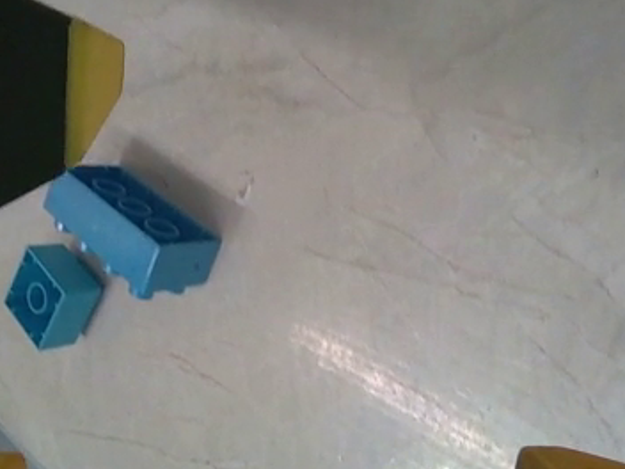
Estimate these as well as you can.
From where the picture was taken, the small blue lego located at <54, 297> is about 27.9 centimeters away.
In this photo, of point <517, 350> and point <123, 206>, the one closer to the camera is point <517, 350>.
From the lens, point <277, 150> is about 23.9 centimeters away.
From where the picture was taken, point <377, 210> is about 21.9 centimeters away.
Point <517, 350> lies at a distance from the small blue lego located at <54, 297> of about 18.2 centimeters.
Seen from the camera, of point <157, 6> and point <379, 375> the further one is point <157, 6>.
